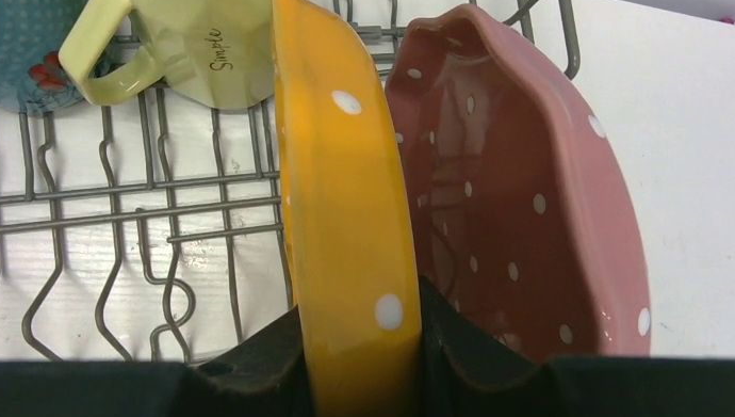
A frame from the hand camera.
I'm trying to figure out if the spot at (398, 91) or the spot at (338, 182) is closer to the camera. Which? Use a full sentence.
Looking at the spot at (398, 91) and the spot at (338, 182), the camera sits closer to the spot at (338, 182).
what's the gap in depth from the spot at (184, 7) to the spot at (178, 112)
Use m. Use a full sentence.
Taking the spot at (184, 7) as the reference, the spot at (178, 112) is farther away by 0.095 metres.
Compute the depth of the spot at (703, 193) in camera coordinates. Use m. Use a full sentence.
Looking through the camera, the spot at (703, 193) is about 0.344 metres away.
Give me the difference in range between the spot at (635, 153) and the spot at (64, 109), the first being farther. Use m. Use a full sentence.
Along the viewing axis, the spot at (635, 153) lies beyond the spot at (64, 109) by 0.076 metres.
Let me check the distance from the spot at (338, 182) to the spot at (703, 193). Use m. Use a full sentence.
The spot at (338, 182) and the spot at (703, 193) are 0.364 metres apart.
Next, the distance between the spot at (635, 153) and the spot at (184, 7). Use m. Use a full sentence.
Measured in 3D, the distance from the spot at (635, 153) to the spot at (184, 7) is 0.312 metres.
